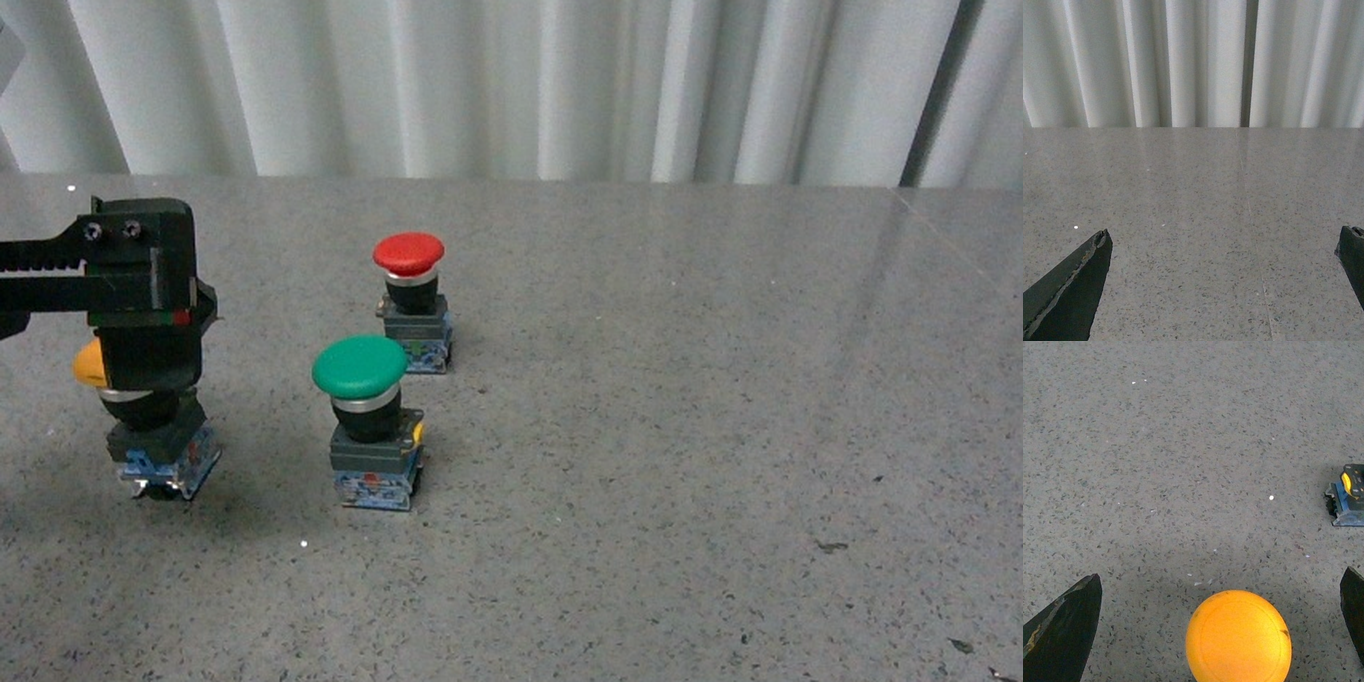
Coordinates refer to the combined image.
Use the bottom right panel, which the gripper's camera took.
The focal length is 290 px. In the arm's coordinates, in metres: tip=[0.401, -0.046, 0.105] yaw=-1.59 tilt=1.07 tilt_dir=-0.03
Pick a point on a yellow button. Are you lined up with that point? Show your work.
Yellow button: pixel (1240, 639)
Going straight down, the gripper lands at: (1212, 587)
Error right in the picture ≈ 0.008 m
Error up in the picture ≈ -0.019 m
Picture right, in the arm's axes = (cos(yaw), sin(yaw)) = (cos(-1.59), sin(-1.59)) = (-0.019, -1.000)
Picture up, in the arm's axes = (-sin(yaw), cos(yaw)) = (1.000, -0.019)
Move = error right × picture right + error up × picture up = 0.008 × (-0.019, -1.000) + (-0.019) × (1.000, -0.019) = (-0.019, -0.008) m
New position = tip + move = (0.401, -0.046) + (-0.019, -0.008) = (0.382, -0.054) m
Length of the move = √((-0.019)² + (-0.008)²) = 0.021 m
Lined up (within 0.02 m)? 0.021 ≥ 0.02, so no
